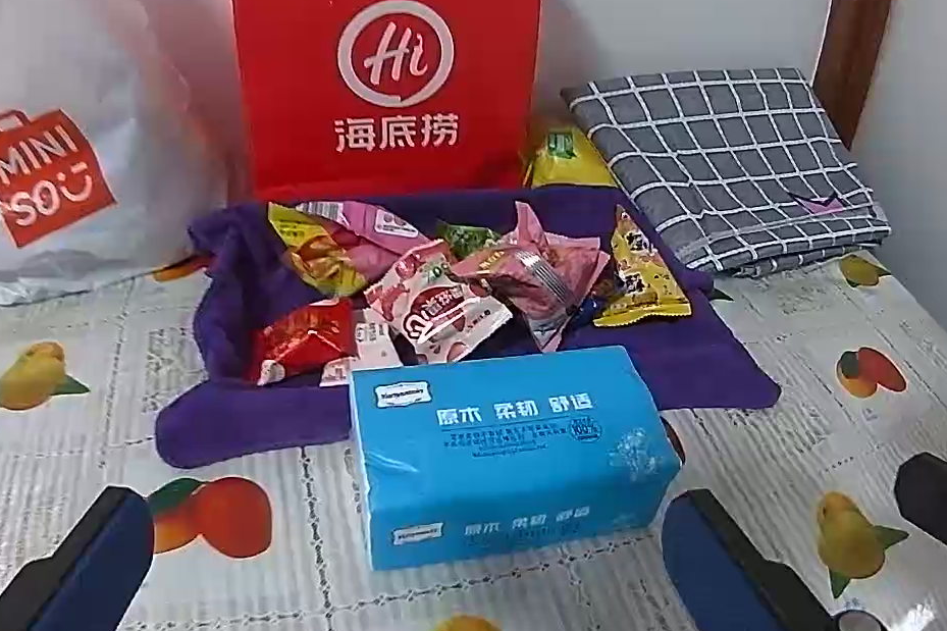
Query: How much is the distance from the white plastic Miniso bag at pixel (23,104) to the purple towel at pixel (692,362)?
Result: The distance is about 461 mm.
Query: closer one? the grey checked cloth / the white plastic Miniso bag at pixel (23,104)
Result: The white plastic Miniso bag is closer.
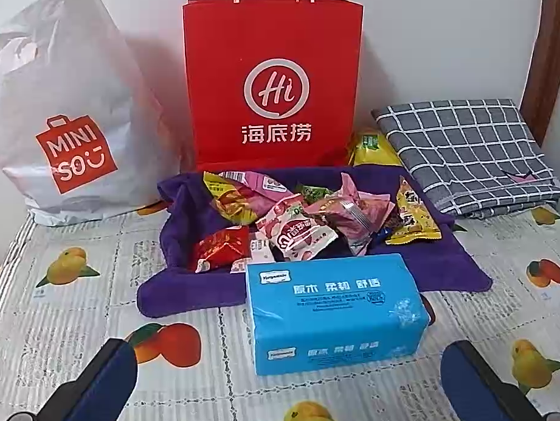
Query: How much is the distance from the blue tissue pack at pixel (340,310) to the purple towel at pixel (441,264)?
Result: The distance is about 154 mm.
Query: closer one? the red paper bag at pixel (272,68) / the blue tissue pack
Result: The blue tissue pack is closer.
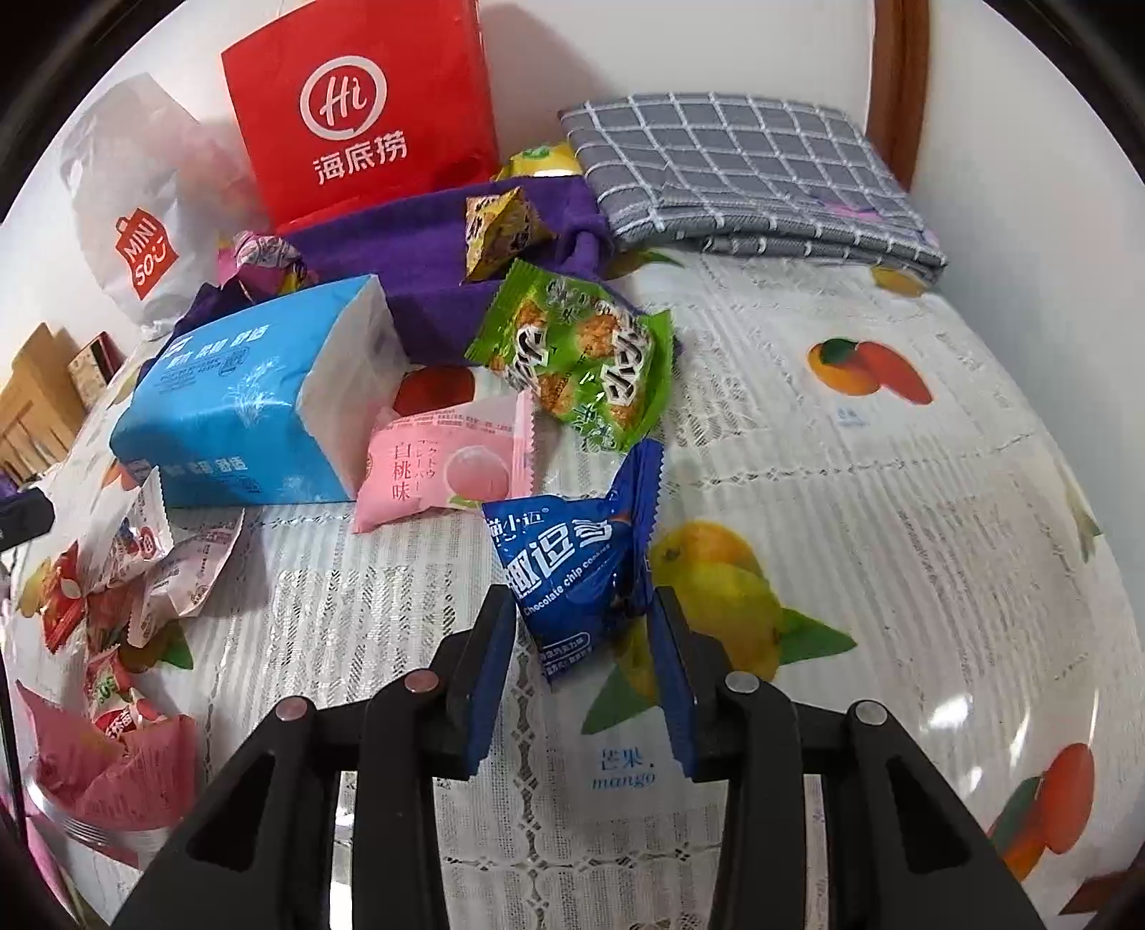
Query: How much is the distance from the pink peach packet at pixel (463,456) to the green biscuit packet at pixel (558,337)?
Result: The distance is about 54 mm.
Query: closer one? the blue cookie packet at pixel (574,560) / the green biscuit packet at pixel (558,337)
Result: The blue cookie packet is closer.
